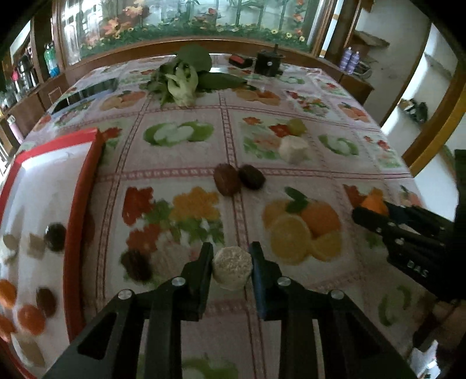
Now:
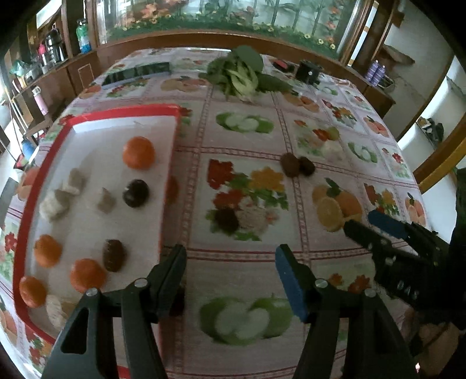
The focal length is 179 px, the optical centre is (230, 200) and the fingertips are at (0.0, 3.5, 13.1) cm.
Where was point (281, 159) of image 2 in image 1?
[215, 174]
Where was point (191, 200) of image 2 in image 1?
[105, 242]
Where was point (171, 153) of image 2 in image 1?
[79, 189]
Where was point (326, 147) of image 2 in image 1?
[286, 146]
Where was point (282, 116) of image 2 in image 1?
[228, 116]
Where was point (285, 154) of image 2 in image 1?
[219, 167]
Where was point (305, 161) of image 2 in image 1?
[248, 171]
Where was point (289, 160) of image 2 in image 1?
[223, 173]
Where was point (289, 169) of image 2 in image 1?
[223, 186]
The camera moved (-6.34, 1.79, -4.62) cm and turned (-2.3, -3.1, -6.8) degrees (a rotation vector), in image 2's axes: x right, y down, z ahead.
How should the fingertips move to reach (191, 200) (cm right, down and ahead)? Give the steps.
In image 1: (105, 242)
Lens distortion: too large to triangulate
Depth by eye ≈ 17.5 cm
Right of the camera = (x − centre x) × depth / focal length = (191 − 230) × 17.5 / 179 = -3.8 cm
Down from the camera = (y − centre y) × depth / focal length = (200 − 200) × 17.5 / 179 = 0.0 cm
From the fingertips = (right, down, depth) − fingertips = (-3.8, 0.0, 17.5) − (0.0, 3.5, 13.1) = (-3.8, -3.5, 4.4) cm
If I closed now, would that point be between the fingertips? no
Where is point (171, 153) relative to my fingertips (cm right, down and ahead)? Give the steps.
In image 1: (79, 189)
Lens distortion: too large to triangulate
Depth by eye ≈ 15.9 cm
Right of the camera ≈ -5.5 cm
Down from the camera ≈ -4.5 cm
From the fingertips = (right, down, depth) − fingertips = (-5.5, -4.5, 15.9) − (0.0, 3.5, 13.1) = (-5.5, -8.0, 2.8) cm
If I closed now, would that point be between the fingertips? no
